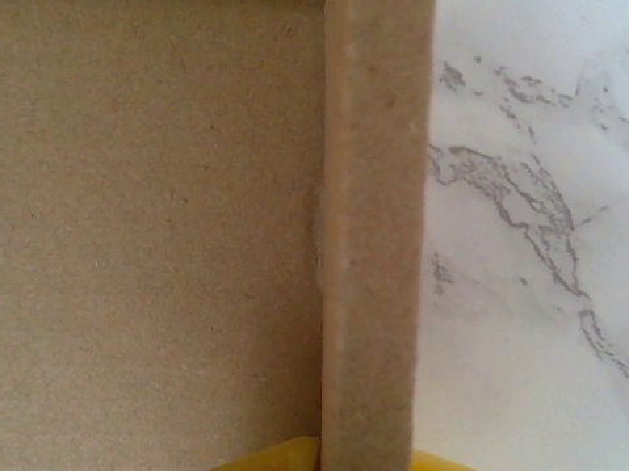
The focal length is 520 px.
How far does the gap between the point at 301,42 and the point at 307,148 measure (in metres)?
0.02

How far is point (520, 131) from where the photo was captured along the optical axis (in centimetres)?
9.4

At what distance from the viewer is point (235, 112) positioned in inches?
3.57

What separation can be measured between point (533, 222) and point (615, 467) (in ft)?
0.18

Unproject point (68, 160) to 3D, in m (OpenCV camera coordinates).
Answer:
(-0.042, -0.013, 0.092)

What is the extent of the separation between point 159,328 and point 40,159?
0.116 feet

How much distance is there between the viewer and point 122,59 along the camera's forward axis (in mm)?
90

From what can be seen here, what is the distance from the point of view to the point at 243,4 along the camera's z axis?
8.9 centimetres

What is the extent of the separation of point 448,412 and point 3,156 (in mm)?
93

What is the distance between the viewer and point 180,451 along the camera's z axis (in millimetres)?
96

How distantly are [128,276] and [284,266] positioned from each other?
1.09 inches

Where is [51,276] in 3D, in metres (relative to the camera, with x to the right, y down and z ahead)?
(-0.046, 0.007, 0.093)

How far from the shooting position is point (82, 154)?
9.2cm

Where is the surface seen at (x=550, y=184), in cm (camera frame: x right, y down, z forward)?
(4.4, -1.0, 9.4)

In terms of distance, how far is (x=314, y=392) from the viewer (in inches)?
3.74

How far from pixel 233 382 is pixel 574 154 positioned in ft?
0.25

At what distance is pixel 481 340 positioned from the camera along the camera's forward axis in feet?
0.32

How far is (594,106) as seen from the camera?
9.3 cm
